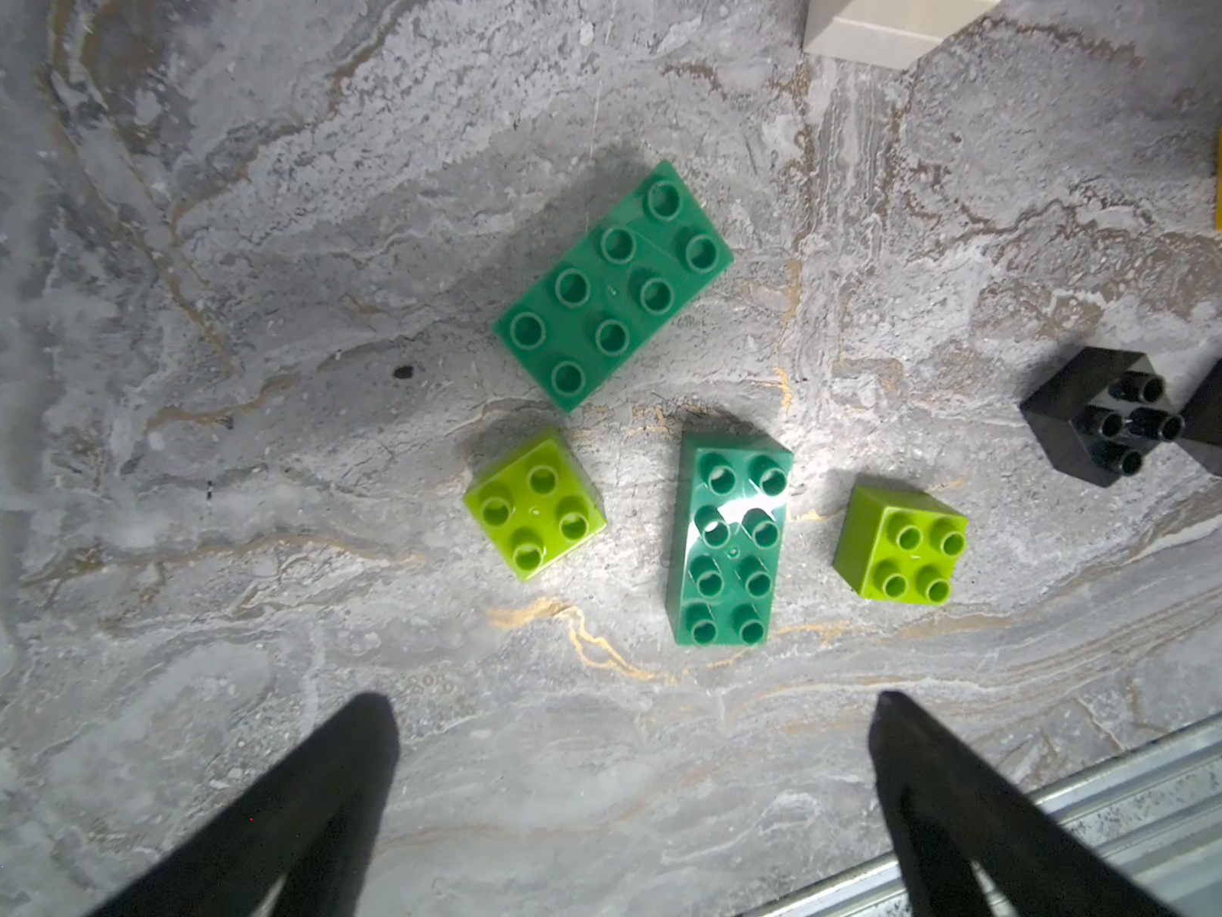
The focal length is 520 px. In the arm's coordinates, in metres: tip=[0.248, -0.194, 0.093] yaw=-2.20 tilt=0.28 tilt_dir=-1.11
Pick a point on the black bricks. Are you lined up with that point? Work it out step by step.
Black bricks: at (1092, 413)
Going straight down, the gripper lands at: (603, 542)
Error right in the image ≈ 0.155 m
Error up in the image ≈ 0.040 m
Image right, in the arm's axes = (cos(yaw), sin(yaw)) = (cos(-2.20), sin(-2.20)) = (-0.589, -0.808)
Image up, in the arm's axes = (-sin(yaw), cos(yaw)) = (0.808, -0.589)
Move = error right * image right + error up * image up = 0.155 * (-0.589, -0.808) + 0.040 * (0.808, -0.589) = (-0.059, -0.149) m
Target = tip + move = (0.248, -0.194) + (-0.059, -0.149) = (0.189, -0.343) m
Length of the move = sqrt((-0.059)^2 + (-0.149)^2) = 0.160 m
Lined up (within 0.02 m)? 0.160 >= 0.02, so no
